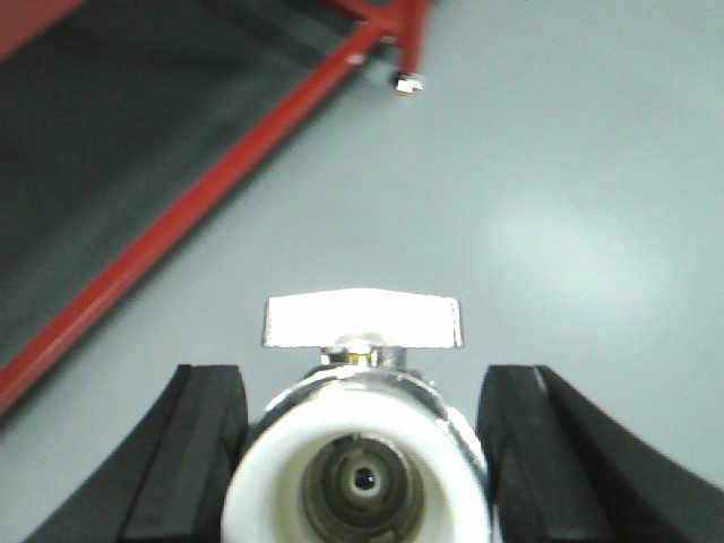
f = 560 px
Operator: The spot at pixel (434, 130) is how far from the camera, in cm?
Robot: 146.4 centimeters
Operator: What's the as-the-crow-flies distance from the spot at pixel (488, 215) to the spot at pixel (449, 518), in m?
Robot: 1.273 meters
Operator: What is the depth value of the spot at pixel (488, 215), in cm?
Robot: 134.2 centimeters
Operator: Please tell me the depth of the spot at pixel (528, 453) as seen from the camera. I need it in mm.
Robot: 105 millimeters
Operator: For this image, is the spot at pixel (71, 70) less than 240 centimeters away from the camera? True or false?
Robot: true
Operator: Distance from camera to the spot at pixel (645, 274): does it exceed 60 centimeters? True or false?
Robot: true
